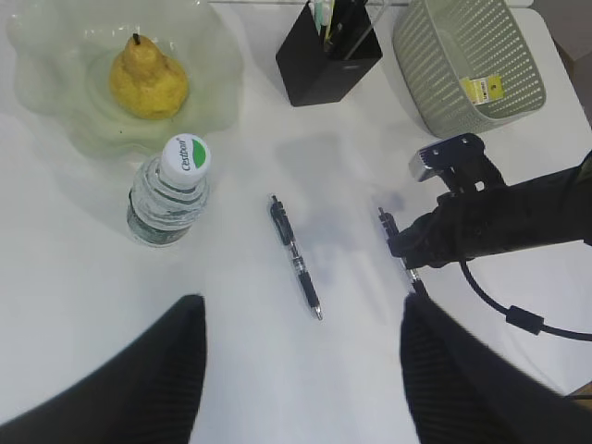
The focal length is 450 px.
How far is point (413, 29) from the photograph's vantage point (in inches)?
23.87

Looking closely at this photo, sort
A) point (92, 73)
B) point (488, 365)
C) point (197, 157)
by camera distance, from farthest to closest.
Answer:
point (92, 73) → point (197, 157) → point (488, 365)

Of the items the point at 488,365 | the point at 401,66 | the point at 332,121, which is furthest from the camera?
the point at 401,66

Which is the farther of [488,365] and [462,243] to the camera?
[462,243]

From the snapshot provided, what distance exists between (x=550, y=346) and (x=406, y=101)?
390mm

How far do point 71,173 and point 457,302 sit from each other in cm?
47.1

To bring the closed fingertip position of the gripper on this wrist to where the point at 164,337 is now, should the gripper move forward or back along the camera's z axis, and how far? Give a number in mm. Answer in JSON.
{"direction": "back", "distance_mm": 28}

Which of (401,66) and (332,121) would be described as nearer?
(332,121)

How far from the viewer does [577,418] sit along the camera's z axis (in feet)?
0.221

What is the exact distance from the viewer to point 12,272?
40.3cm

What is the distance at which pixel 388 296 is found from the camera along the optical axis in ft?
1.789

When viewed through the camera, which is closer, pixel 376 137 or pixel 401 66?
pixel 376 137

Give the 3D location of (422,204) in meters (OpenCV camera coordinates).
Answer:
(0.167, -0.002, 0.607)

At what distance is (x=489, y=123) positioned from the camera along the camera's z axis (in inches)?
22.97

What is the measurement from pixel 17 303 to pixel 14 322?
16 mm

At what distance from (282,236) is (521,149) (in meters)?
0.438

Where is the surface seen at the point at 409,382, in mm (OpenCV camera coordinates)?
(28, 43, 113)

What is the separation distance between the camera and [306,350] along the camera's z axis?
1.598 ft

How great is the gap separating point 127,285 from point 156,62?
0.697 feet

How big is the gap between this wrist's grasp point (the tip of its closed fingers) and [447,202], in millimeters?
325

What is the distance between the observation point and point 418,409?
0.106m

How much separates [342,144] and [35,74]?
34.3 centimetres

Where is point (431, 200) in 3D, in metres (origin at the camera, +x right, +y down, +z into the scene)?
(0.181, -0.008, 0.615)

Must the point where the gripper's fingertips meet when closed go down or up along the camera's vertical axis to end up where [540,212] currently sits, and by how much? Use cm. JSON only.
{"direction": "up", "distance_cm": 2.7}

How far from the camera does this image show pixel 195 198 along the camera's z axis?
0.346m

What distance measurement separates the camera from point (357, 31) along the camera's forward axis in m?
0.526

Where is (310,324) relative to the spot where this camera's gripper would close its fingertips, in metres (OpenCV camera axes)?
(0.012, 0.097, 0.376)
